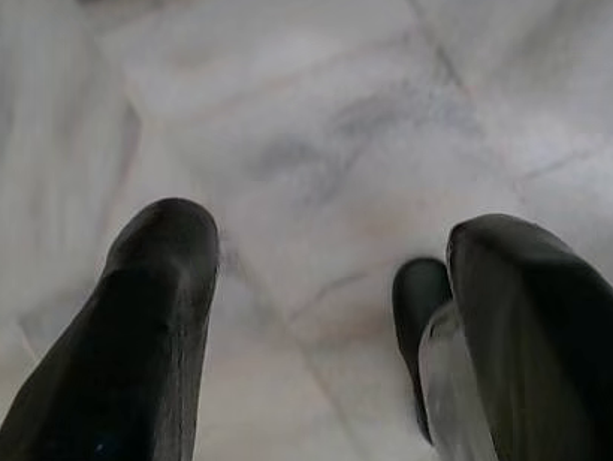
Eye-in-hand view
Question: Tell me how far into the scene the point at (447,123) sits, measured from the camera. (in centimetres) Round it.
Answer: 63

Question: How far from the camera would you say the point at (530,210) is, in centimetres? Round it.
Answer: 63

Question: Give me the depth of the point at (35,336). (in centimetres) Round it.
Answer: 69

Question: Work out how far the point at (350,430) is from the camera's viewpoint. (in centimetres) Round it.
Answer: 66

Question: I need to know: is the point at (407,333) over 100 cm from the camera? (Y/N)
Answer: N

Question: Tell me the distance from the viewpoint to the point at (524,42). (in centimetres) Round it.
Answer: 62

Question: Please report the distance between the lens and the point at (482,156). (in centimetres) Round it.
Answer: 63

